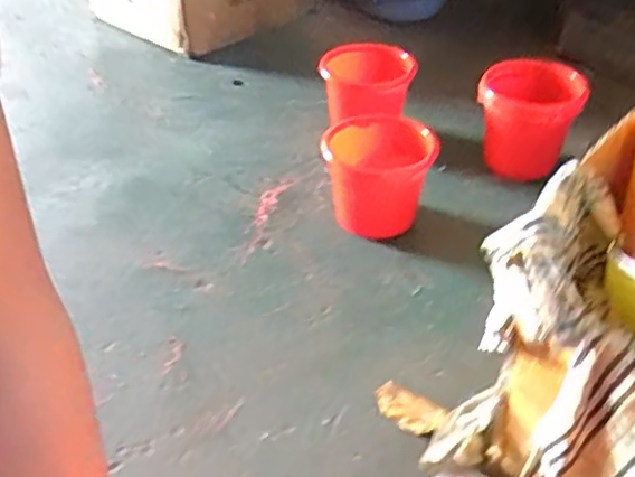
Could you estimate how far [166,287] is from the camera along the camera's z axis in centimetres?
124.4

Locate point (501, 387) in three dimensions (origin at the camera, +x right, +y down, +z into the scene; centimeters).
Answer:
(22.9, 18.6, 83.8)

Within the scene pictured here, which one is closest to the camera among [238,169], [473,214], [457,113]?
[473,214]

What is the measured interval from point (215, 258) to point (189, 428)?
0.378 meters

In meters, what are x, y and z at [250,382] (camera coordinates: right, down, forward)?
(-0.104, 0.225, 1.070)

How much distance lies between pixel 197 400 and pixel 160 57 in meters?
1.177

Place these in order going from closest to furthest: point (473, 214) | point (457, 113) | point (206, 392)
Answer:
point (206, 392) < point (473, 214) < point (457, 113)

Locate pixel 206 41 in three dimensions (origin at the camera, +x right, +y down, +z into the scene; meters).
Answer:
(-0.311, -0.550, 1.937)

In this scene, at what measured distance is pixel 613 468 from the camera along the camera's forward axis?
0.695 meters

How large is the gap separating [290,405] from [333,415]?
7.0 centimetres

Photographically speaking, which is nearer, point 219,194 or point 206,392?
point 206,392

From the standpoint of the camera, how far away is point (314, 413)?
1019mm

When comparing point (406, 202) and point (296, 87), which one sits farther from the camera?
point (296, 87)

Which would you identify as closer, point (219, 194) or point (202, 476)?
point (202, 476)

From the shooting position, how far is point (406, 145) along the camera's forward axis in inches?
50.56

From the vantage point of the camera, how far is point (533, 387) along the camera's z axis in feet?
2.603

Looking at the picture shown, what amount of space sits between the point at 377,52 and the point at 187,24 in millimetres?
646

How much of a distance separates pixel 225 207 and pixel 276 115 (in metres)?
0.409

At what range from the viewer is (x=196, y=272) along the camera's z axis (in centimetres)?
127.0

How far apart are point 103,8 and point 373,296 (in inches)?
48.08

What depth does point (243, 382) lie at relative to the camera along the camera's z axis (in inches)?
42.12

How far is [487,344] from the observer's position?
2.554 ft

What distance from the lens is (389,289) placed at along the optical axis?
48.18 inches
